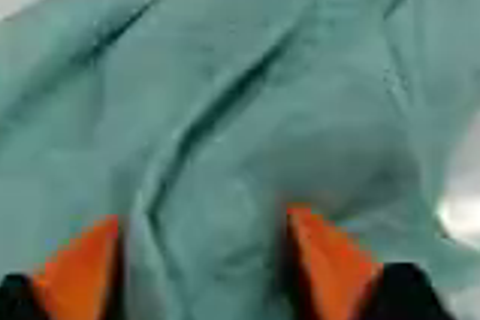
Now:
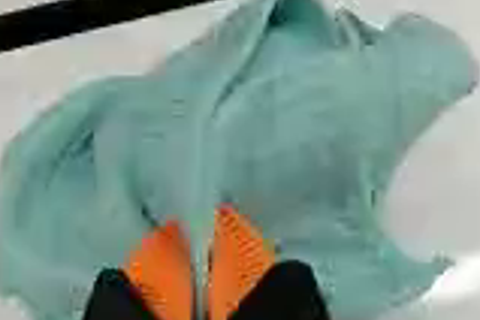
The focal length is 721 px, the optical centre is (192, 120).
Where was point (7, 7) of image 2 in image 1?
out of view
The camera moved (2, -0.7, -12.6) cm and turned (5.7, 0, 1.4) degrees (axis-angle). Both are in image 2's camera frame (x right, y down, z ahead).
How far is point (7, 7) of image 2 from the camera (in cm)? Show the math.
In image 1: out of view, so can't triangulate
Depth by eye ≈ 44.9 cm
